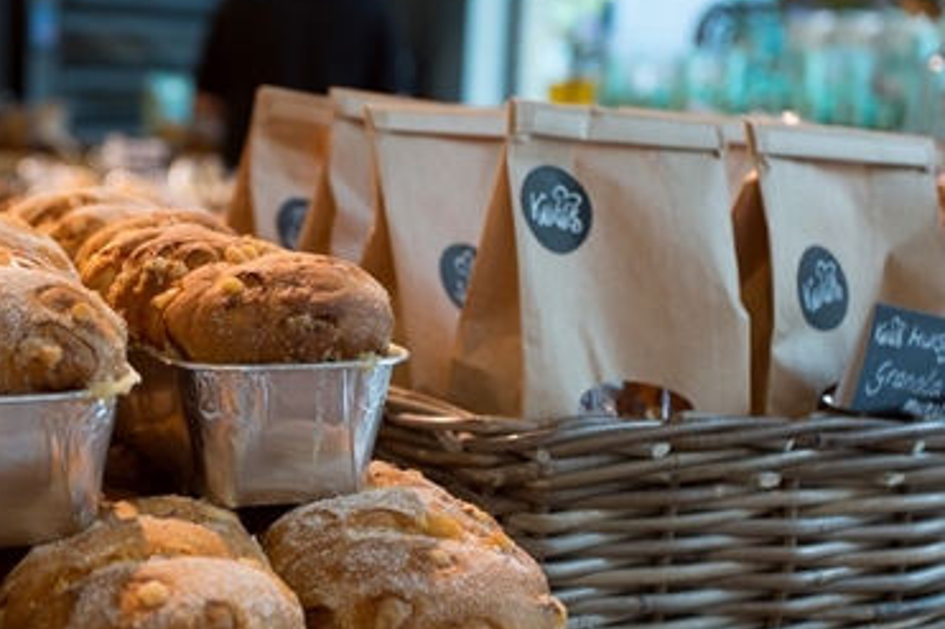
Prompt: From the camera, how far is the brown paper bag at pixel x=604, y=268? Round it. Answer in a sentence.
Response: From the viewpoint of this photo, the brown paper bag at pixel x=604, y=268 is 1.06 m away.

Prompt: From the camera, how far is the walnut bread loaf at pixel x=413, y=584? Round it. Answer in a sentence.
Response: From the viewpoint of this photo, the walnut bread loaf at pixel x=413, y=584 is 0.85 m away.

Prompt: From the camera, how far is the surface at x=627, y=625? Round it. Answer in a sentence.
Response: From the viewpoint of this photo, the surface at x=627, y=625 is 1.02 m away.

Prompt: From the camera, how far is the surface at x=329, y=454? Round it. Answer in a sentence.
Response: From the viewpoint of this photo, the surface at x=329, y=454 is 0.91 m away.

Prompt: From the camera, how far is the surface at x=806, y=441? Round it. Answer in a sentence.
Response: From the viewpoint of this photo, the surface at x=806, y=441 is 1.02 m away.

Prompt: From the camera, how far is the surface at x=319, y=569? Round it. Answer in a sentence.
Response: From the viewpoint of this photo, the surface at x=319, y=569 is 0.87 m away.

